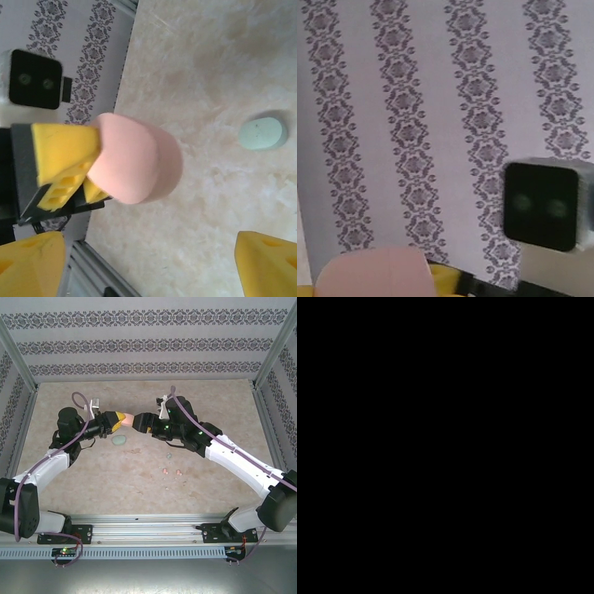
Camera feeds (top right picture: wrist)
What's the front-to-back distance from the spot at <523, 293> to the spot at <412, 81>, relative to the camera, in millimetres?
571 mm
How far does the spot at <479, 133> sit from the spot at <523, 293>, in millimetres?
576 mm
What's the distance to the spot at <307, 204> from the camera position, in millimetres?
788 mm
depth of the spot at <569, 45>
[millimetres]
782 mm
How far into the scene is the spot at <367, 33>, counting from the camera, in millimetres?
791 mm
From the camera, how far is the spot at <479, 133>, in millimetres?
784 mm
